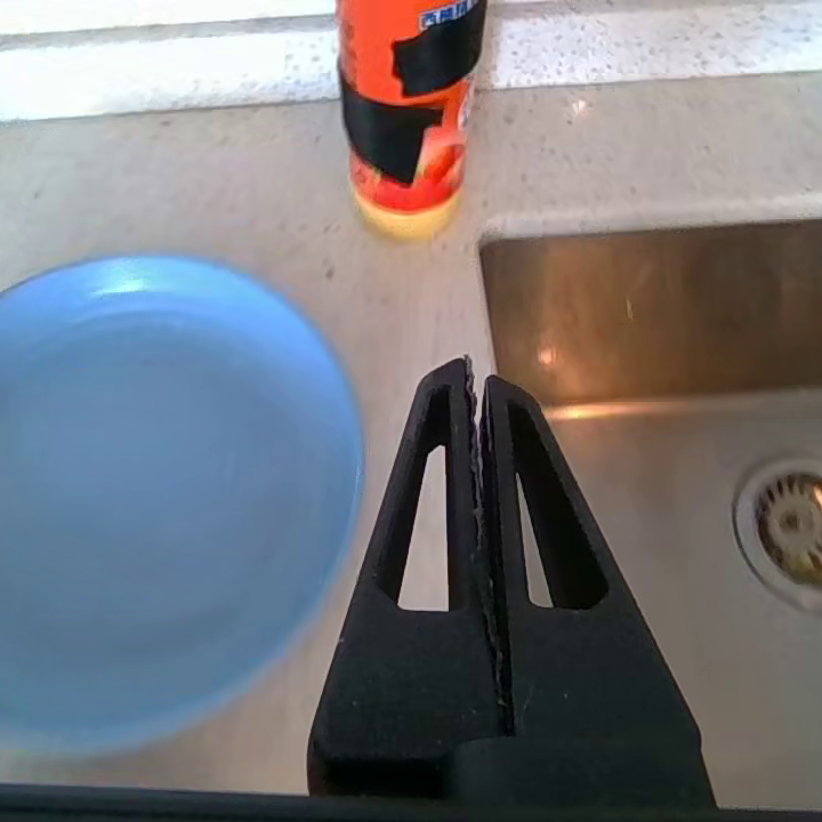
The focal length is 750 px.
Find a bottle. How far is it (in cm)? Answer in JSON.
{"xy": [408, 38], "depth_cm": 26.7}
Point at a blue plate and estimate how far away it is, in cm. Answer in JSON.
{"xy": [107, 481], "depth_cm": 31.4}
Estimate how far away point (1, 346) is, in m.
0.327
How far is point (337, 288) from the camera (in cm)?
36.0
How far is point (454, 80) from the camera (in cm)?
28.8
